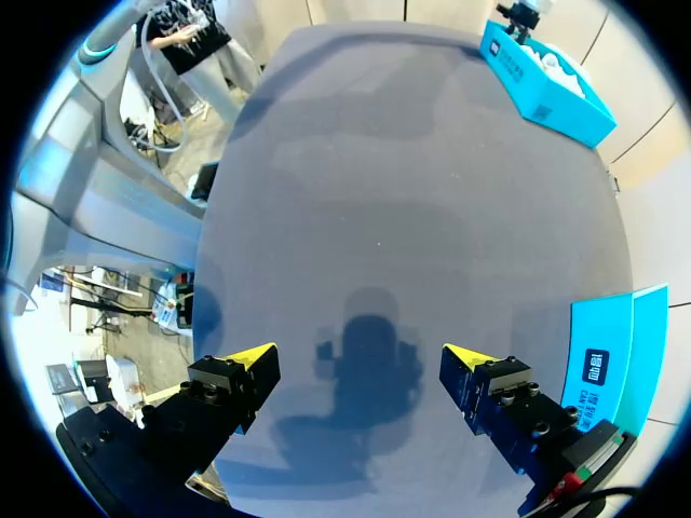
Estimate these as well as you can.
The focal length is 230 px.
- the spot at (476, 440) camera range: 9 inches
- the spot at (392, 91) vs the spot at (378, 356) farther: the spot at (392, 91)
- the spot at (503, 253) depth: 11 inches
- lens-to-spot at (242, 177) distance: 13 inches
